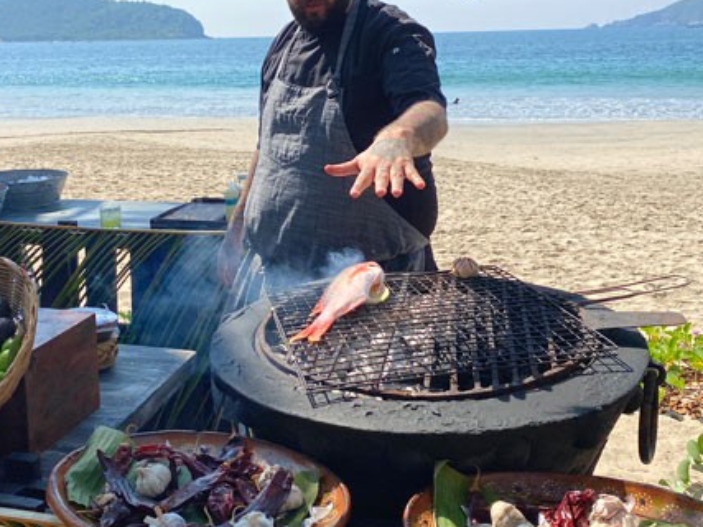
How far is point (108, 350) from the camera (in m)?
2.91
